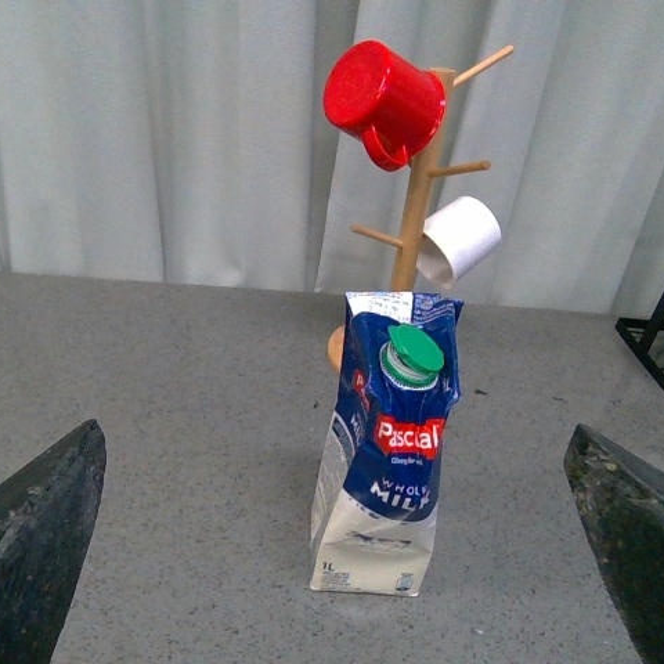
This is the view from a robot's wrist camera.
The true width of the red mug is 92 mm.
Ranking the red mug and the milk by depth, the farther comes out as the red mug.
